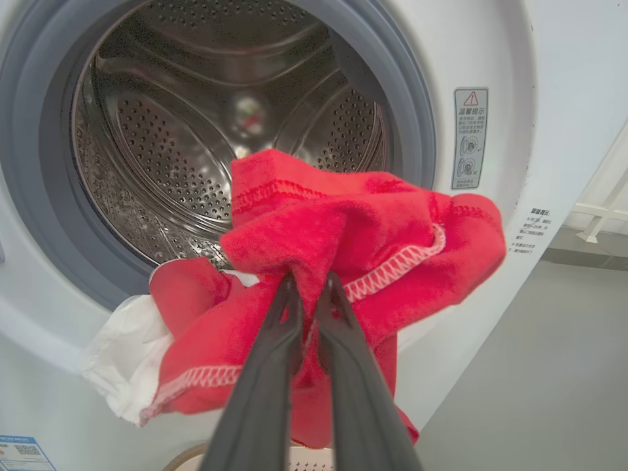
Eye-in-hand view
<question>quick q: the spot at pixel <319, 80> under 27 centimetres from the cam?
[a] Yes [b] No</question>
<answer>b</answer>
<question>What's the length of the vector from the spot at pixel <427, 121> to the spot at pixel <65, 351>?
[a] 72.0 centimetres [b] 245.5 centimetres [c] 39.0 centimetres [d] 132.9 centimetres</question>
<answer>c</answer>
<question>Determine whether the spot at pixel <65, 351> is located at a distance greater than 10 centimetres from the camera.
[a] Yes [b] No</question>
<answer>a</answer>
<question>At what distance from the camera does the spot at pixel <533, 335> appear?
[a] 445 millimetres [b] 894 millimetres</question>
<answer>b</answer>
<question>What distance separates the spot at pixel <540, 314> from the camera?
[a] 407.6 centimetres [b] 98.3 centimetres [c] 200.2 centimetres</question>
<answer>b</answer>
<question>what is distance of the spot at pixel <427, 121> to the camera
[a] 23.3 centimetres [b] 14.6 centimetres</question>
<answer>a</answer>
